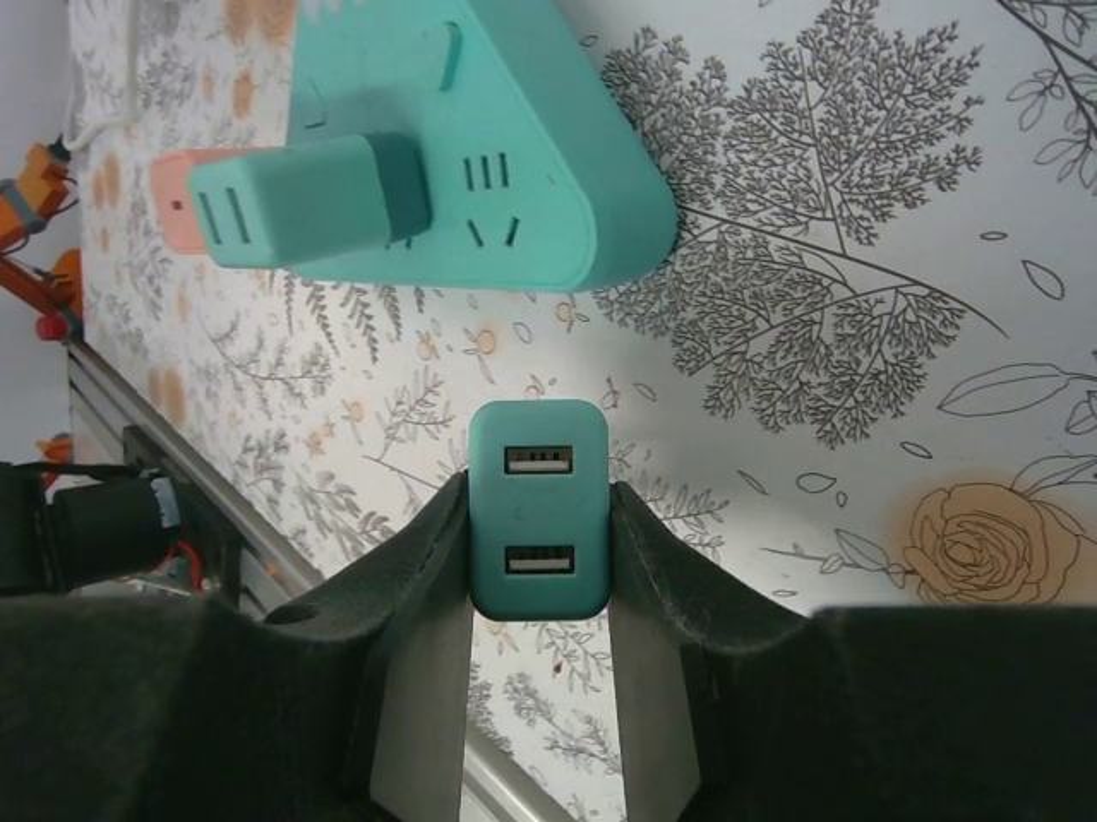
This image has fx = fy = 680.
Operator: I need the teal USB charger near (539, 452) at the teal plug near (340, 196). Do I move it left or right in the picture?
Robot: left
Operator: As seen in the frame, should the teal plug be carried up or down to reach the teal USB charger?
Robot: down
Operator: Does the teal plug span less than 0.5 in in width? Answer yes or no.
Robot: No.
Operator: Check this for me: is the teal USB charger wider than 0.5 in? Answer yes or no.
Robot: Yes.
